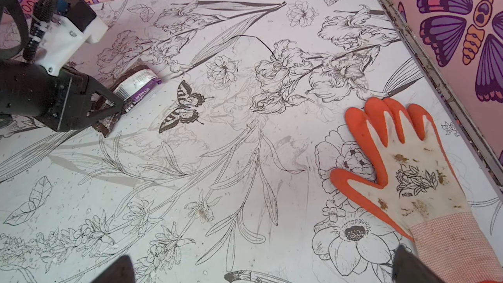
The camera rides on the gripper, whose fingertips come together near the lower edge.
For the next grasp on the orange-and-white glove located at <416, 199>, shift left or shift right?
right
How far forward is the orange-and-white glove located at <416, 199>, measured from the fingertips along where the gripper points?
0.160 metres
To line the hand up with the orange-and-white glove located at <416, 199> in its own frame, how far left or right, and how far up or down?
0.173 metres right; 0.118 metres down
